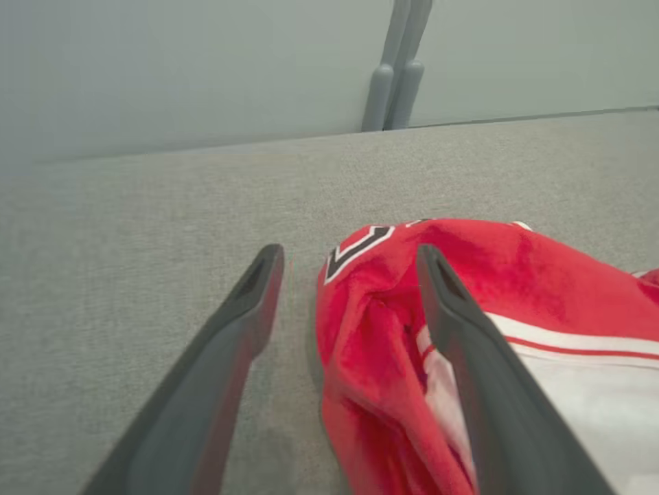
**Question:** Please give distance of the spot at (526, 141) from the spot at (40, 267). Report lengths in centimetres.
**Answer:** Approx. 41 cm

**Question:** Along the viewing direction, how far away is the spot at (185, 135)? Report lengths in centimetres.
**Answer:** Approx. 56 cm

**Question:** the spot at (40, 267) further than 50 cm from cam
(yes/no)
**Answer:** No

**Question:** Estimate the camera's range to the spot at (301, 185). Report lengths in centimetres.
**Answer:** Approx. 25 cm

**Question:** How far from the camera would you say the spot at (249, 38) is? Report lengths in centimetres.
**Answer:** Approx. 48 cm

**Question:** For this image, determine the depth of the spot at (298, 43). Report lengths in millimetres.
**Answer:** Approx. 501 mm

